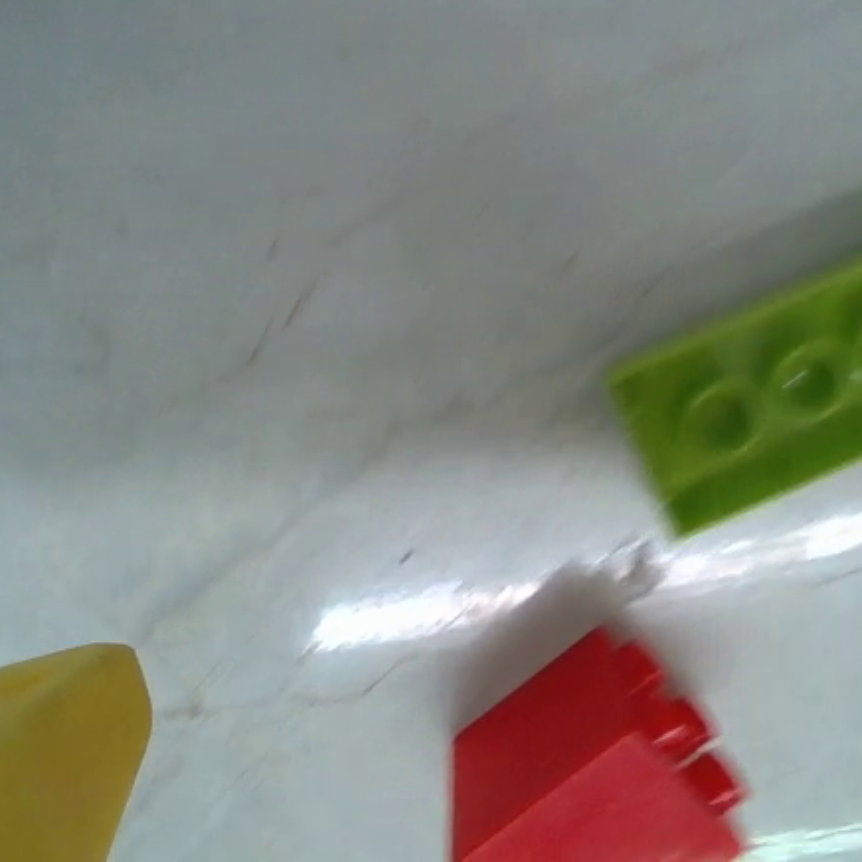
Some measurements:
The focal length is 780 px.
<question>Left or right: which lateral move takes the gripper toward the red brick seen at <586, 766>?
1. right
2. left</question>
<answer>1. right</answer>
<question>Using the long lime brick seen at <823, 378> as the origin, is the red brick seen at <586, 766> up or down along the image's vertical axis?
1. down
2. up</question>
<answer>1. down</answer>
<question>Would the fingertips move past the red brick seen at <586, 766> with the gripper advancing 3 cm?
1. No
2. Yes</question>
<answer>2. Yes</answer>
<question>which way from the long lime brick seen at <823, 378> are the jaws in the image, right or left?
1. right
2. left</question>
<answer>2. left</answer>
